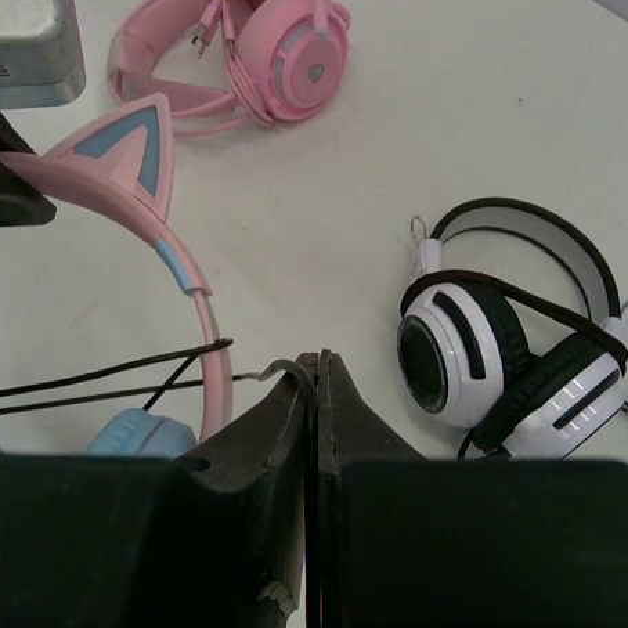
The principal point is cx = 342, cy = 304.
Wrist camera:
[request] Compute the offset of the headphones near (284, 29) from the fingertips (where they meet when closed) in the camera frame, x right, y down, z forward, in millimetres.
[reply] (-39, -231, 272)
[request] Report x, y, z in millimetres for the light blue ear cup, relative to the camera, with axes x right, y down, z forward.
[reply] (-79, 50, 209)
